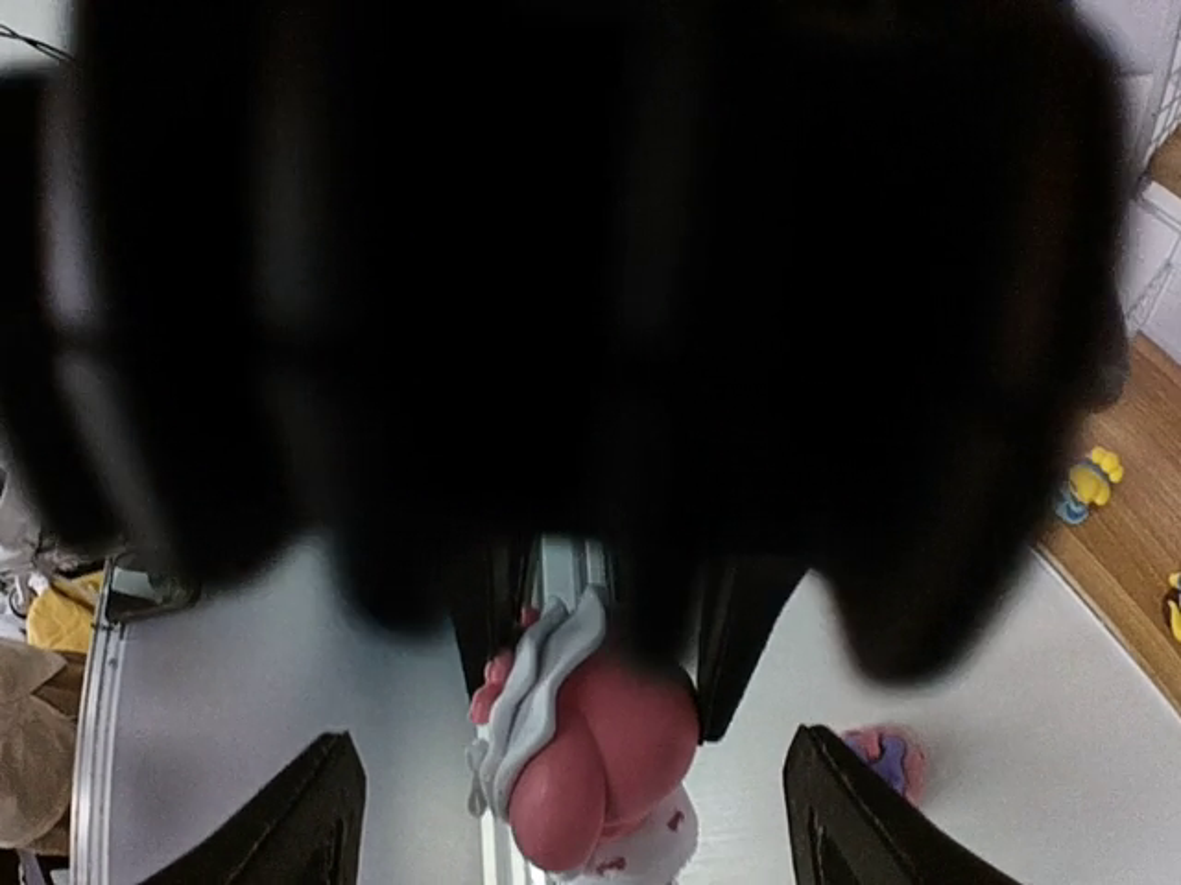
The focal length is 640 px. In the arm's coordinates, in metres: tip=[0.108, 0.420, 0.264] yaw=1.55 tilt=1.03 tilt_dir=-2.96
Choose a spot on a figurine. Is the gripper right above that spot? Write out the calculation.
Figurine: pixel (580, 756)
Going straight down, the gripper lands at: (573, 766)
Offset right in the image ≈ 0.003 m
Offset up in the image ≈ 0.002 m
Image right, in the arm's axes = (cos(yaw), sin(yaw)) = (cos(1.55), sin(1.55)) = (0.021, 1.000)
Image up, in the arm's axes = (-sin(yaw), cos(yaw)) = (-1.000, 0.021)
Move = offset right × image right + offset up × image up = 0.003 × (0.021, 1.000) + 0.002 × (-1.000, 0.021) = (-0.002, 0.003) m
Goal = tip + move = (0.108, 0.420) + (-0.002, 0.003) = (0.106, 0.423) m
Length of the move = √((-0.002)² + 0.003²) = 0.004 m
Lined up (within 0.02 m)? 0.004 < 0.02, so yes
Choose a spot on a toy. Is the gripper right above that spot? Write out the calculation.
Toy: pixel (1089, 483)
Going straight down, the gripper lands at: (573, 766)
Offset right in the image ≈ 0.219 m
Offset up in the image ≈ 0.110 m
Image right, in the arm's axes = (cos(yaw), sin(yaw)) = (cos(1.55), sin(1.55)) = (0.021, 1.000)
Image up, in the arm's axes = (-sin(yaw), cos(yaw)) = (-1.000, 0.021)
Move = offset right × image right + offset up × image up = 0.219 × (0.021, 1.000) + 0.110 × (-1.000, 0.021) = (-0.105, 0.221) m
Goal = tip + move = (0.108, 0.420) + (-0.105, 0.221) = (0.003, 0.641) m
Length of the move = √((-0.105)² + 0.221²) = 0.245 m
Lined up (within 0.02 m)? 0.245 ≥ 0.02, so no
